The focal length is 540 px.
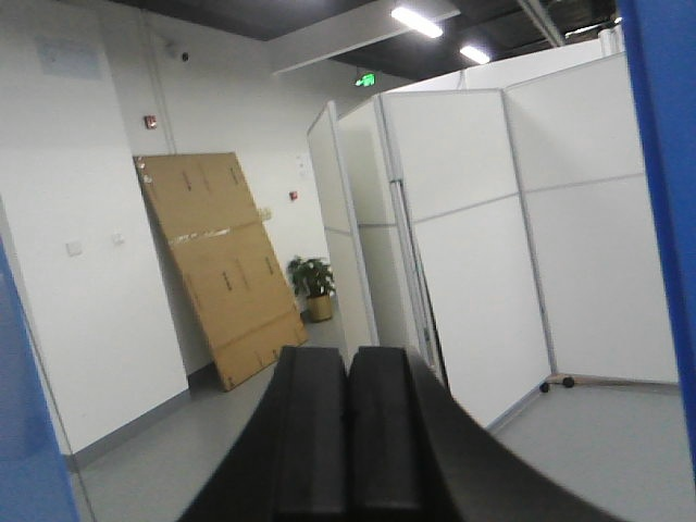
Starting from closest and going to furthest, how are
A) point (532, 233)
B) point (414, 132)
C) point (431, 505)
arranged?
1. point (431, 505)
2. point (414, 132)
3. point (532, 233)

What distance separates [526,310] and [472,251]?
0.467 metres

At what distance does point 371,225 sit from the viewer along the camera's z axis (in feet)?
7.473

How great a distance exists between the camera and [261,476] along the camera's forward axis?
75 millimetres

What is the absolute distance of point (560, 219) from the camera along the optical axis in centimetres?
249.8

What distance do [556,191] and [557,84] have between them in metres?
0.475

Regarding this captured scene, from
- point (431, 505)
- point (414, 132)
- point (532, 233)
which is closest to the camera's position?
point (431, 505)

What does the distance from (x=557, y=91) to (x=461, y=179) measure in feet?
1.825

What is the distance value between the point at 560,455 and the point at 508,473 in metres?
2.354

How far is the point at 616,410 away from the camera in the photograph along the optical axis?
2377mm

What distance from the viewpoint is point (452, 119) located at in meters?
2.310

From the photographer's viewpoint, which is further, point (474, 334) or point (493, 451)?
point (474, 334)

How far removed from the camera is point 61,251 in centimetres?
305.1

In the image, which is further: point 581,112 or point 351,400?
point 581,112

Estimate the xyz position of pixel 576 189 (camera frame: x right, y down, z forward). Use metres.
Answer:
(1.019, -0.243, 2.403)

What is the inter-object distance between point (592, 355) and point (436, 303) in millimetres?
899

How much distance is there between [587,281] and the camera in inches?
98.27

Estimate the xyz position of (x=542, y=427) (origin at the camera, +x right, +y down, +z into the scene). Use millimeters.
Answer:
(839, 792, 2336)

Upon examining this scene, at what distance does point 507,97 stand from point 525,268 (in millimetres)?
807

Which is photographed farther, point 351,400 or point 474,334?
point 474,334

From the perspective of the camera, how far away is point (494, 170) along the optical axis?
8.169 feet

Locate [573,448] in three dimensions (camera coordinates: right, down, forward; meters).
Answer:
(0.899, 0.812, 2.156)

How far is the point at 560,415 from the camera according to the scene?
7.898 feet
